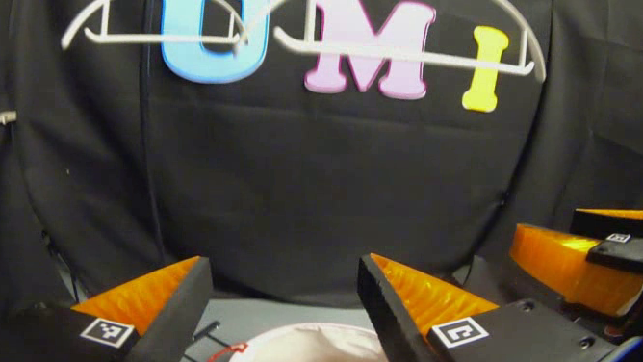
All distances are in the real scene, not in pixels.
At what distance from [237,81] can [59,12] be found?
0.614 meters

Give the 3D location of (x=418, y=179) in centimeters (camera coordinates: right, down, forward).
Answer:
(31.1, 0.4, 96.1)

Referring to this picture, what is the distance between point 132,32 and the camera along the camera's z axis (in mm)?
597

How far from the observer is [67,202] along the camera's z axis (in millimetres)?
800

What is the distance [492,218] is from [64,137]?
158.2cm

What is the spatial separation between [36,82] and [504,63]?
58.83 inches

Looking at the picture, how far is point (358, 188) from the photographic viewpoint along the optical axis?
93.5 centimetres

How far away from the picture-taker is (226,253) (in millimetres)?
986

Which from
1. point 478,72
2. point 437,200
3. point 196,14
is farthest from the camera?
point 437,200

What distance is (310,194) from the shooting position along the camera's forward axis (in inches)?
36.24

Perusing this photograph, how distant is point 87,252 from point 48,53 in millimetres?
815

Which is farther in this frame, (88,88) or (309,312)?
(309,312)

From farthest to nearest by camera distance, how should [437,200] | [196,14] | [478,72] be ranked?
[437,200] > [478,72] > [196,14]

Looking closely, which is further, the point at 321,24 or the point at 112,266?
the point at 112,266

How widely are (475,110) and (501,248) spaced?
0.713 m

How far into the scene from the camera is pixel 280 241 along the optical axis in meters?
0.990

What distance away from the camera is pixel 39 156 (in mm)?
692

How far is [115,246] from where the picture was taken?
922 mm

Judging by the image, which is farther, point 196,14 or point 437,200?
point 437,200

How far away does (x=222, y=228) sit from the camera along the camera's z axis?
934mm

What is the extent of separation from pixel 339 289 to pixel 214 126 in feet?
2.711

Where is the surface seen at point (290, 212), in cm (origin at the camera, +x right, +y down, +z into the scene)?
(-9.4, 11.1, 94.1)

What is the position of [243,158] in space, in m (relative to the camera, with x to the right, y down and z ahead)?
(-0.217, -0.068, 0.831)
